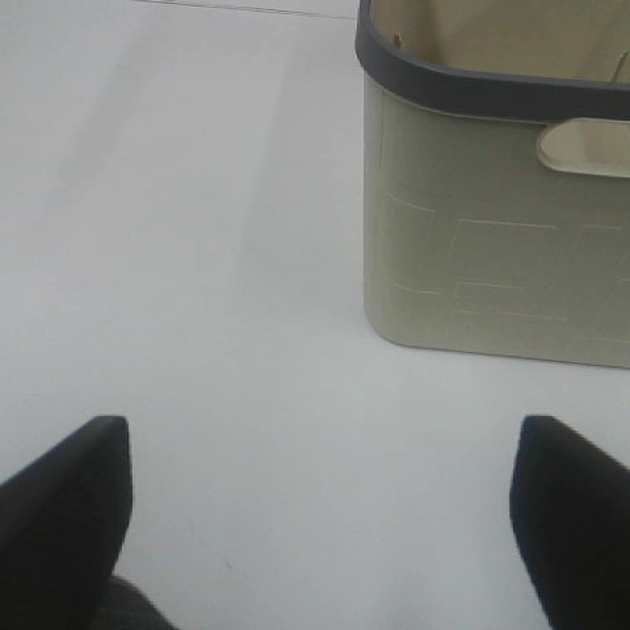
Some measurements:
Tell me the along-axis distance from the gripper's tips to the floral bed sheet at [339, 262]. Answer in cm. I can't answer that: there isn't a floral bed sheet in the photo.
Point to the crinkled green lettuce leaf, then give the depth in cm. I can't spot any crinkled green lettuce leaf.
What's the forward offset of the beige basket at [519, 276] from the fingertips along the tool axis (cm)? Approximately 22 cm.
